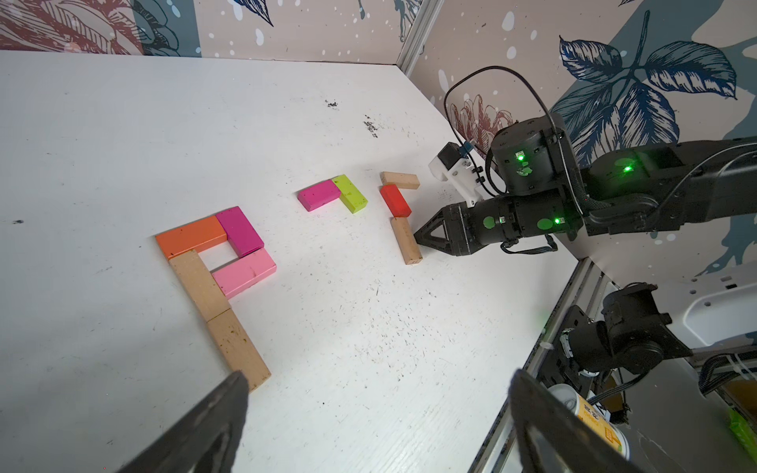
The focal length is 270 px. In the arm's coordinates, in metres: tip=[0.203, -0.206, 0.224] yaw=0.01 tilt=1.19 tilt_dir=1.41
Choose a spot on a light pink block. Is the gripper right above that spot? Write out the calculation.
Light pink block: at (246, 272)
Going straight down, the gripper lands at: (287, 431)
Error right in the picture: about -0.075 m
Error up in the picture: about 0.133 m
Picture right, in the arm's axes = (cos(yaw), sin(yaw)) = (cos(0.01), sin(0.01)) = (1.000, 0.010)
Picture up, in the arm's axes = (-sin(yaw), cos(yaw)) = (-0.010, 1.000)
Move = error right * picture right + error up * picture up = -0.075 * (1.000, 0.010) + 0.133 * (-0.010, 1.000) = (-0.076, 0.132) m
New position = tip + move = (0.203, -0.206) + (-0.076, 0.132) = (0.127, -0.074) m
Length of the move = sqrt((-0.076)^2 + 0.132^2) = 0.152 m
Lined up (within 0.02 m)? 0.152 >= 0.02, so no
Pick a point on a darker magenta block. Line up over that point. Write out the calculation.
Darker magenta block: at (240, 229)
Going straight down, the gripper lands at: (287, 431)
Error right in the picture: about -0.095 m
Error up in the picture: about 0.181 m
Picture right, in the arm's axes = (cos(yaw), sin(yaw)) = (cos(0.01), sin(0.01)) = (1.000, 0.010)
Picture up, in the arm's axes = (-sin(yaw), cos(yaw)) = (-0.010, 1.000)
Move = error right * picture right + error up * picture up = -0.095 * (1.000, 0.010) + 0.181 * (-0.010, 1.000) = (-0.097, 0.180) m
New position = tip + move = (0.203, -0.206) + (-0.097, 0.180) = (0.106, -0.026) m
Length of the move = sqrt((-0.097)^2 + 0.180^2) = 0.204 m
Lined up to begin with (within 0.02 m)? 0.204 >= 0.02, so no
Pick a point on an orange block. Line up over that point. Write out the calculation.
Orange block: at (192, 235)
Going straight down, the gripper lands at: (287, 431)
Error right in the picture: about -0.138 m
Error up in the picture: about 0.160 m
Picture right, in the arm's axes = (cos(yaw), sin(yaw)) = (cos(0.01), sin(0.01)) = (1.000, 0.010)
Picture up, in the arm's axes = (-sin(yaw), cos(yaw)) = (-0.010, 1.000)
Move = error right * picture right + error up * picture up = -0.138 * (1.000, 0.010) + 0.160 * (-0.010, 1.000) = (-0.140, 0.159) m
New position = tip + move = (0.203, -0.206) + (-0.140, 0.159) = (0.063, -0.047) m
Length of the move = sqrt((-0.140)^2 + 0.159^2) = 0.212 m
Lined up to begin with (within 0.02 m)? 0.212 >= 0.02, so no
